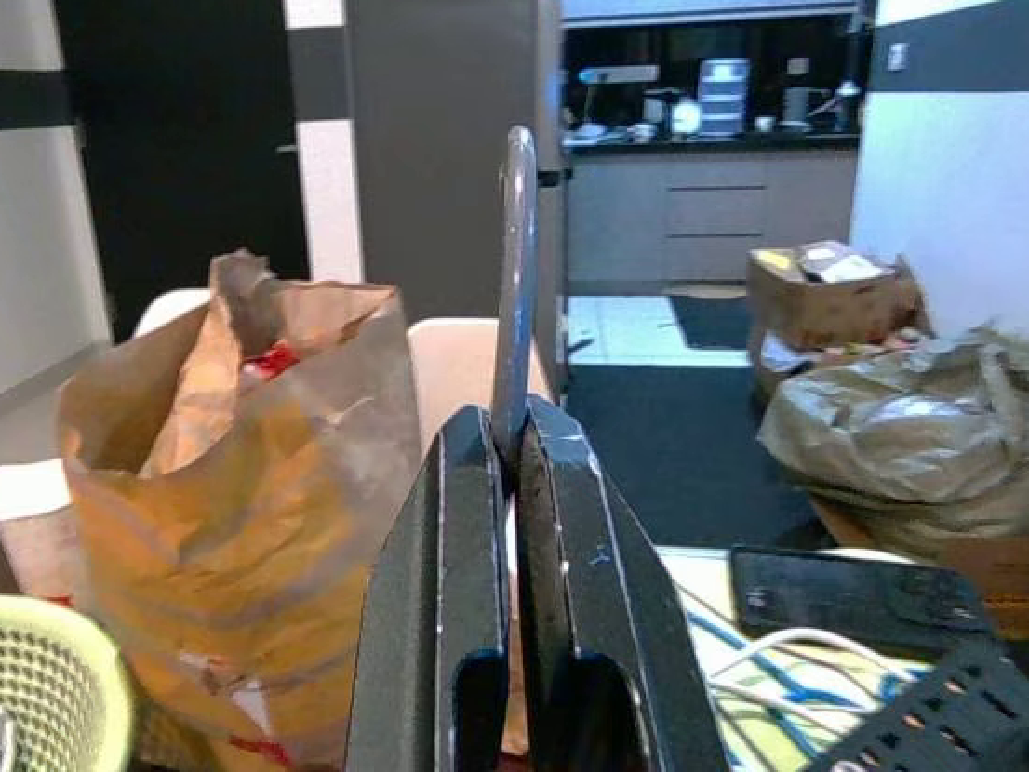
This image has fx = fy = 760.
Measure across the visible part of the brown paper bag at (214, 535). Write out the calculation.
Physical span ≈ 25.6 cm
Endpoints: (171, 716), (276, 280)
Span in pixels = √((276 - 171)² + (716 - 280)²) = 448 px
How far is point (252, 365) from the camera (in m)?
0.40
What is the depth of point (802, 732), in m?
0.43
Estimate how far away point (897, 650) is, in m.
0.49
